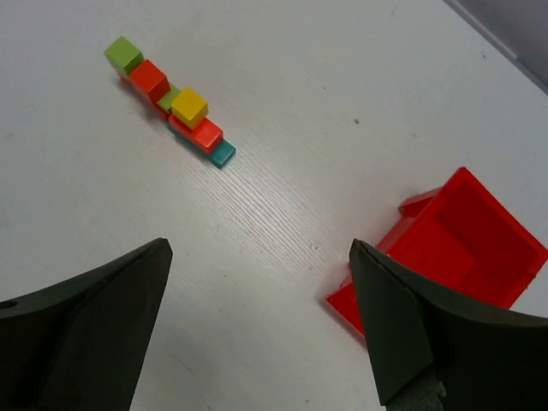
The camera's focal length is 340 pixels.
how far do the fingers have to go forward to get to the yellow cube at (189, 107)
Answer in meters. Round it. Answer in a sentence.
The yellow cube at (189, 107) lies ahead of the gripper tips, along the gripper axis, by 0.19 m.
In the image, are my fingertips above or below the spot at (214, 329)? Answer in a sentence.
The fingertips appear above the spot at (214, 329) in the image.
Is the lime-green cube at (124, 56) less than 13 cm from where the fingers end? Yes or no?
No.
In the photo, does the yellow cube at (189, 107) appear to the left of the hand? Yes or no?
Yes.
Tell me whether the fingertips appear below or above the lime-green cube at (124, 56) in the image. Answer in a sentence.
In the image, the fingertips are below the lime-green cube at (124, 56).
